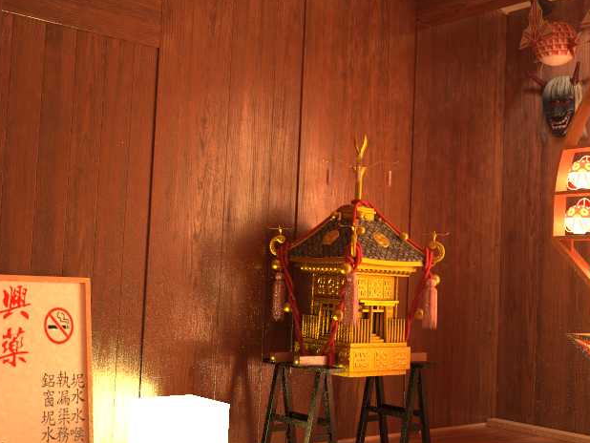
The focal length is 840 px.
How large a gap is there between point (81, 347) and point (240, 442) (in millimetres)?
985

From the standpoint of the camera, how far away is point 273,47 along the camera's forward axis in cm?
407

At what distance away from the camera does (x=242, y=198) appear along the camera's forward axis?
12.9ft

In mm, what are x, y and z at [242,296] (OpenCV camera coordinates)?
(-241, 348, 3918)

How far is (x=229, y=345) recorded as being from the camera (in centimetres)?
386

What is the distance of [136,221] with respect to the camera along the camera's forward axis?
358 cm

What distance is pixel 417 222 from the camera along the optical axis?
4.67 m

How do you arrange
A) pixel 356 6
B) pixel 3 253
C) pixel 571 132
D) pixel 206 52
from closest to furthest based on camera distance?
pixel 3 253 < pixel 206 52 < pixel 571 132 < pixel 356 6

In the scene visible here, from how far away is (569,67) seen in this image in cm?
487

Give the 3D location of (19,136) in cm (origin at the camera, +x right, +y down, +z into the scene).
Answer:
(-106, -33, 327)

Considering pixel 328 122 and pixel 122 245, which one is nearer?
pixel 122 245

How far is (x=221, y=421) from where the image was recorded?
10.8 feet

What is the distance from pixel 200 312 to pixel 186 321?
0.08 m

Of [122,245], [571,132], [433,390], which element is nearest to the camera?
[122,245]

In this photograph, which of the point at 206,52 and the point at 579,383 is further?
the point at 579,383

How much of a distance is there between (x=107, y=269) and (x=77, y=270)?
0.43 ft

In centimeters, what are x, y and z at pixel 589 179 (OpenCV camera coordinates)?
(142, -20, 404)

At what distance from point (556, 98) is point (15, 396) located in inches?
131

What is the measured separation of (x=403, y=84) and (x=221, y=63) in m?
1.20

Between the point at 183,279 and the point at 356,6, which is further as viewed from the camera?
the point at 356,6

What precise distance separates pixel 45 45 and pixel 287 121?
124 cm

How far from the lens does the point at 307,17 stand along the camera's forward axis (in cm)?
420

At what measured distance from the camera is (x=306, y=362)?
3.62m
